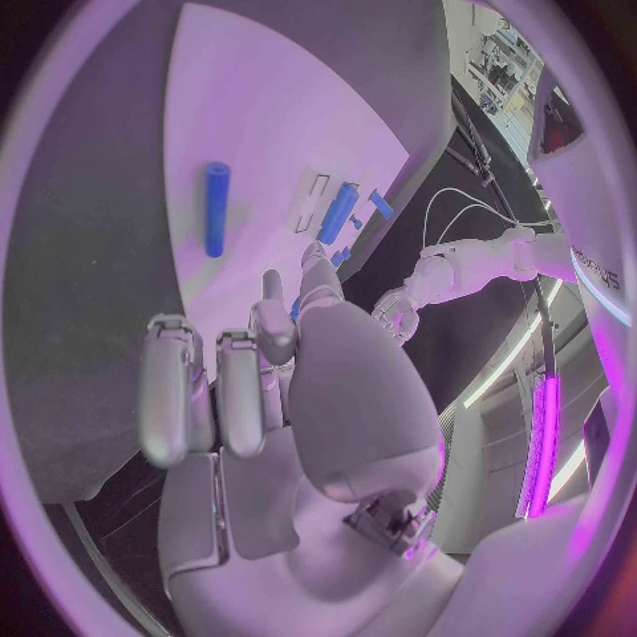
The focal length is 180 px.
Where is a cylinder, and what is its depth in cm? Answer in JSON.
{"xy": [215, 206], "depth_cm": 8.3}
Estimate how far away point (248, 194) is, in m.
0.111
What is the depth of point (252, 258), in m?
0.167
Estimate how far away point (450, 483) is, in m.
1.111
